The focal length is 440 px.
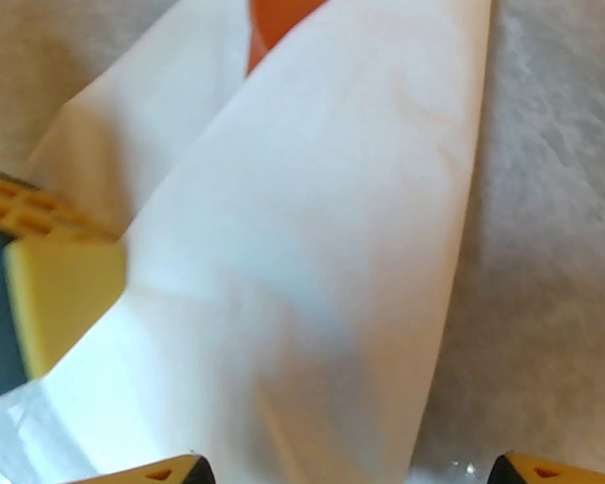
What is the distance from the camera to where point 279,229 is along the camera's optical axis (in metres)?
0.090

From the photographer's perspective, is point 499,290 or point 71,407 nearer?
point 499,290

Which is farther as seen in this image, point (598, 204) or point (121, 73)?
point (121, 73)

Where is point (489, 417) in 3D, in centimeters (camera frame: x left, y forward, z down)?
(-4.4, 9.3, 4.2)

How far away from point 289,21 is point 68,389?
138 mm

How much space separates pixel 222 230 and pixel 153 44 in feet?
0.200

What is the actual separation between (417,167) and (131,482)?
0.084 m

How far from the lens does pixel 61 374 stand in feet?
0.442

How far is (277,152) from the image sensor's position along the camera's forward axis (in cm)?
8.8

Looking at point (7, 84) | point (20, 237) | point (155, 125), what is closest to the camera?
point (20, 237)

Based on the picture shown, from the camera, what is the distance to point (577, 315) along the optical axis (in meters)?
0.085

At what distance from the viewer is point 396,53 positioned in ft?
0.268

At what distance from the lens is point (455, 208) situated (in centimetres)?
8.1

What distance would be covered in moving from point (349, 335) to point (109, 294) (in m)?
0.065

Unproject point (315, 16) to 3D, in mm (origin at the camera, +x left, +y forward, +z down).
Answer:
(-2, 84, -48)

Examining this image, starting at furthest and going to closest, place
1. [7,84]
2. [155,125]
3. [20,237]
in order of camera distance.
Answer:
[7,84]
[155,125]
[20,237]

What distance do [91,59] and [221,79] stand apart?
0.052 metres

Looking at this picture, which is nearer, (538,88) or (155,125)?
(538,88)

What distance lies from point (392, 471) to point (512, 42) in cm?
10.2

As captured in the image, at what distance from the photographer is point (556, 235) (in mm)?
85

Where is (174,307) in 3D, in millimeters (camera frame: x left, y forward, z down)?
(32, 107, 16)

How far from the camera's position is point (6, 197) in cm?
9.6

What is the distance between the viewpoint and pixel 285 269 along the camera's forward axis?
91mm
